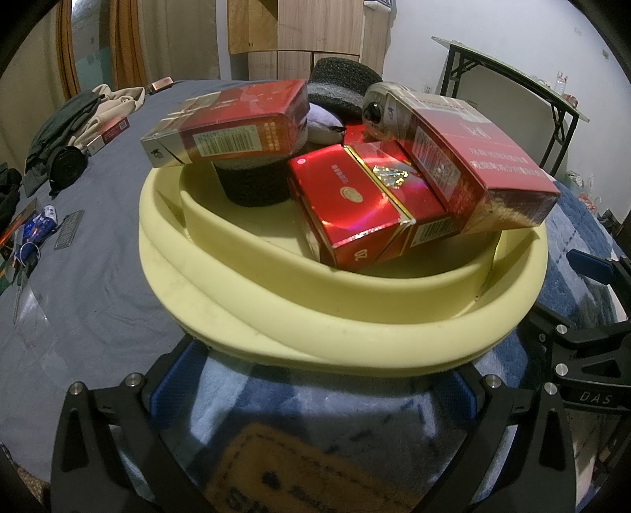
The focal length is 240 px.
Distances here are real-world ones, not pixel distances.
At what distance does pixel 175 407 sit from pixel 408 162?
0.131m

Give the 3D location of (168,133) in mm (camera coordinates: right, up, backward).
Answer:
(-59, 52, -78)

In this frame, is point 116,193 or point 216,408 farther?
point 116,193

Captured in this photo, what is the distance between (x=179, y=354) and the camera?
0.076 meters

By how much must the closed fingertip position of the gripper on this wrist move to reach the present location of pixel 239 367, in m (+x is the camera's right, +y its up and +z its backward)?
(-0.029, -0.009, 0.041)

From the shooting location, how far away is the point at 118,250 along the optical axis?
0.122 metres

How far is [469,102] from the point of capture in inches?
46.24

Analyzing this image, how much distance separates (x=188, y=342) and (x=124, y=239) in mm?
102

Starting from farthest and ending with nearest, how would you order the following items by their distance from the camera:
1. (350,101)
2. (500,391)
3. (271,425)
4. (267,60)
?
(267,60)
(350,101)
(271,425)
(500,391)

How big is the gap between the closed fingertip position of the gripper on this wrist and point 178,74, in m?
2.134

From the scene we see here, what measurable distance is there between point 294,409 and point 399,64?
205.9 cm

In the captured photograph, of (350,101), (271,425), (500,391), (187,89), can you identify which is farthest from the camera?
(187,89)

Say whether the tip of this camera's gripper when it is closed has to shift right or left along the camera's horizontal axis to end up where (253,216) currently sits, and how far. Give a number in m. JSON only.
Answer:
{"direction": "left", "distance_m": 0.029}

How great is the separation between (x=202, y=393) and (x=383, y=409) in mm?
73

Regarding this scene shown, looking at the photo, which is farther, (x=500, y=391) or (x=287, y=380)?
(x=287, y=380)

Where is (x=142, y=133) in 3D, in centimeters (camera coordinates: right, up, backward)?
(-22.0, 16.2, -22.7)

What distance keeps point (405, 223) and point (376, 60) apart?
1.882 m

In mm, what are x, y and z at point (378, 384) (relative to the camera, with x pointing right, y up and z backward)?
(27, -51, -87)

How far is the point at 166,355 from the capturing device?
0.075 meters

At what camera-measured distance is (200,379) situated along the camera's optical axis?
84 mm

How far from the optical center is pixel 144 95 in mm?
364

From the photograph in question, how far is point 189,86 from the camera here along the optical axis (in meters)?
0.356

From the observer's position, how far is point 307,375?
0.089 m

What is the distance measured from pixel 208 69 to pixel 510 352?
7.662ft

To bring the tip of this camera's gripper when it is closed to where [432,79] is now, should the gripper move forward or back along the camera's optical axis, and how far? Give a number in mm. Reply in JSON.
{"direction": "forward", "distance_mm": 1116}

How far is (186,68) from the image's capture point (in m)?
1.274

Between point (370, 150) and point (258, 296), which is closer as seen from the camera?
point (258, 296)
